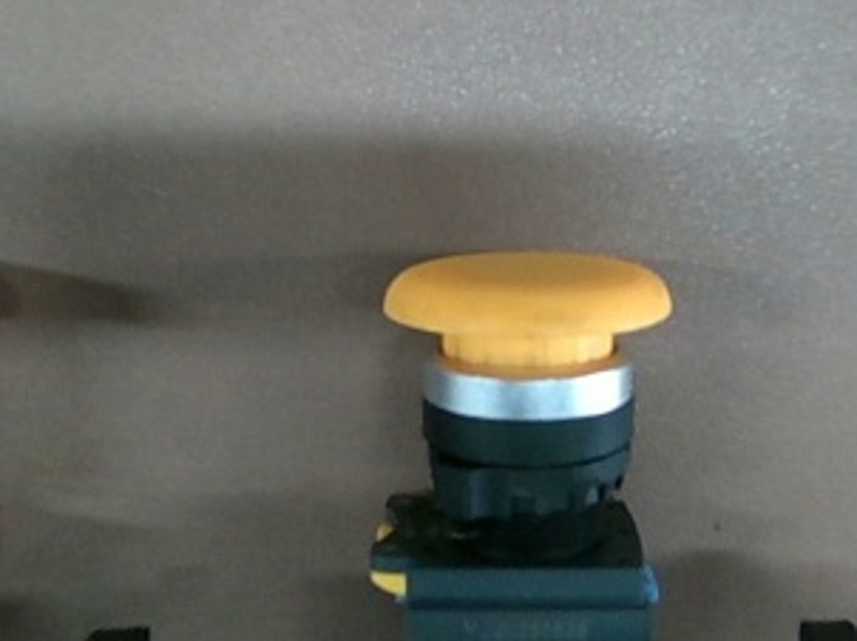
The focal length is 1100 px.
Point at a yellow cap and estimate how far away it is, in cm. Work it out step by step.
Position in the image: (529, 299)
Endpoints: (384, 313), (671, 313)
Size in pixels = 671 - 384 = 287 px
True size: about 4.0 cm
Depth = focal length * true size / size in pixels = 1100 * 4.0 / 287 = 15.3 cm
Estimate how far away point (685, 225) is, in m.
0.173
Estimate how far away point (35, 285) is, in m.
0.167
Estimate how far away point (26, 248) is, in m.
0.167
